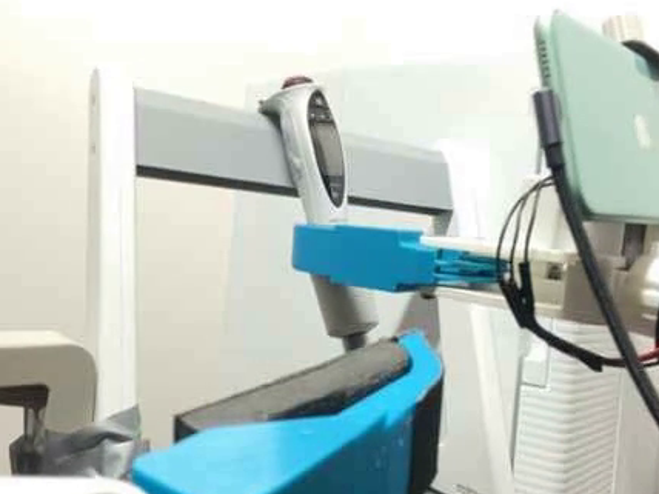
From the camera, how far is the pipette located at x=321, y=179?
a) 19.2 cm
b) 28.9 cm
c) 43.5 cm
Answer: c
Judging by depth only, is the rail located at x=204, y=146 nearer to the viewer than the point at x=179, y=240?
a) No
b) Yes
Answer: b
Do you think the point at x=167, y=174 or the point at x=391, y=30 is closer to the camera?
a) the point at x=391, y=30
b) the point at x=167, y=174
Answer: b
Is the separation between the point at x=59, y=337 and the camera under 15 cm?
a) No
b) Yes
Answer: a
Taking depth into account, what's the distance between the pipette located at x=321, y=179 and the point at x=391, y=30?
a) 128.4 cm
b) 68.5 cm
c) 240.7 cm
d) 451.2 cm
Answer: b
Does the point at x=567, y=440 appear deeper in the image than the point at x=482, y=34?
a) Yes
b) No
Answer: b
